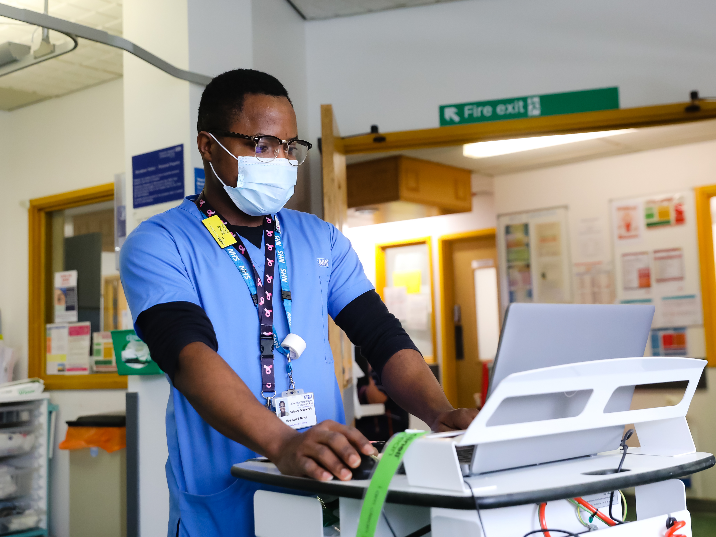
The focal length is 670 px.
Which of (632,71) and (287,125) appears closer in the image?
(287,125)

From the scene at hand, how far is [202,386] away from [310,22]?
3.26 m

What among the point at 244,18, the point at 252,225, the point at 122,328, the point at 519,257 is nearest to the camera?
the point at 252,225

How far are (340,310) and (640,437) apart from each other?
0.62m

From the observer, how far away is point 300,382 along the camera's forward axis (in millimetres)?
1223

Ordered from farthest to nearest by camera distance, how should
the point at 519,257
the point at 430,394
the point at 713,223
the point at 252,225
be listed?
the point at 519,257, the point at 713,223, the point at 252,225, the point at 430,394

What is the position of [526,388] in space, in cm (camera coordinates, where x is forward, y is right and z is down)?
(74, 19, 13)

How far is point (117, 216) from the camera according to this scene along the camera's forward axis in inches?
126

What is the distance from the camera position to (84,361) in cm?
441

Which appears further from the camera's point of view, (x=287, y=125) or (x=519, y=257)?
(x=519, y=257)

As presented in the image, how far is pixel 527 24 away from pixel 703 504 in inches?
145

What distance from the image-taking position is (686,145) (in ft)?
17.6

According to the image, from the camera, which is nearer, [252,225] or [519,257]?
[252,225]

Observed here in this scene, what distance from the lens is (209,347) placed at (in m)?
1.02

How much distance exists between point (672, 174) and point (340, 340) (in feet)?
12.0

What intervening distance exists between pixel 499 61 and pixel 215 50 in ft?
4.84

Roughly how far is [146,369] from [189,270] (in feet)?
5.90

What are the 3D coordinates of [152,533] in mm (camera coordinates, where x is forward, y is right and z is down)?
(2797, -850, 1096)

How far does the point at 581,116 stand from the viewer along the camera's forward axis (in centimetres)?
337

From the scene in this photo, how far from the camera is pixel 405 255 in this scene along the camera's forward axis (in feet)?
25.9

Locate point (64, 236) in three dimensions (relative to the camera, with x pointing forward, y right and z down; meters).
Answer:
(4.73, -2.05, -0.22)

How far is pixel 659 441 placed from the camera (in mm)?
964

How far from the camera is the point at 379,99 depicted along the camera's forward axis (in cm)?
367
